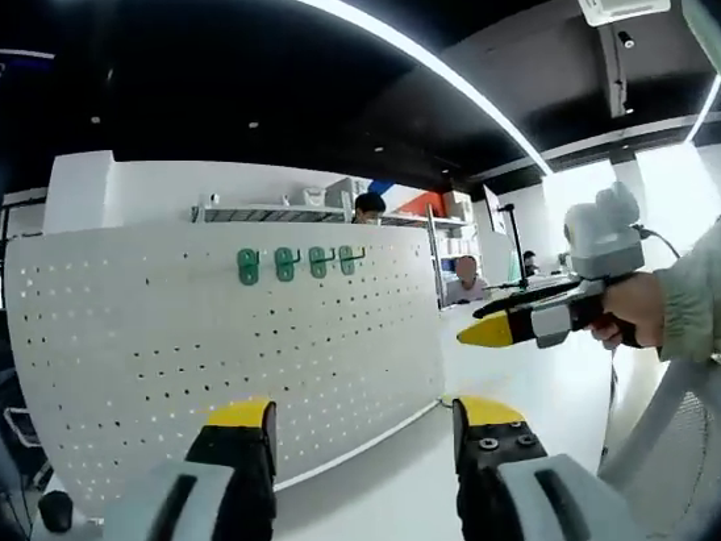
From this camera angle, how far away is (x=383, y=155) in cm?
368.0

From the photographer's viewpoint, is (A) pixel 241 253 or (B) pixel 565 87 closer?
(A) pixel 241 253

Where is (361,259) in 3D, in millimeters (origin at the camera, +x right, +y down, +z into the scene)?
(1, -17, 439)

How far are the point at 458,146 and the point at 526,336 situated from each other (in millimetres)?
4312

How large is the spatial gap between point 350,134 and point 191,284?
3249 millimetres

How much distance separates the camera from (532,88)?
2.30 meters

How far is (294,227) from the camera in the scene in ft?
1.21

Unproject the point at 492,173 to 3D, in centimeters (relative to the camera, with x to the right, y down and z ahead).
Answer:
(258.7, -191.0, 478.9)

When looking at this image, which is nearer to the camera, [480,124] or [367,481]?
[367,481]

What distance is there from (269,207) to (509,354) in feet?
7.57

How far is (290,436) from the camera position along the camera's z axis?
32.3 centimetres

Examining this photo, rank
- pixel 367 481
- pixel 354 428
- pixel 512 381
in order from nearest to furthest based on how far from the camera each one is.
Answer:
pixel 367 481, pixel 354 428, pixel 512 381

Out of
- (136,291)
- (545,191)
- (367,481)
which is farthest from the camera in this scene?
(545,191)

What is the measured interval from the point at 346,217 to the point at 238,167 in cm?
134.7

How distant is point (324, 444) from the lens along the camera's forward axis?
0.35 m

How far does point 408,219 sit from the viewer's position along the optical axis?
3.84m

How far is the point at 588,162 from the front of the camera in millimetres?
3898

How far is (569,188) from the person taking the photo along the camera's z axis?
4.33 meters

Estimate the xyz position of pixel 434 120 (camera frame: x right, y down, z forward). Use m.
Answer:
(0.927, -1.877, 3.042)

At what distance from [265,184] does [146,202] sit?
134.8cm

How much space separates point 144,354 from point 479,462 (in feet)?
1.05

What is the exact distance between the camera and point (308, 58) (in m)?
1.81
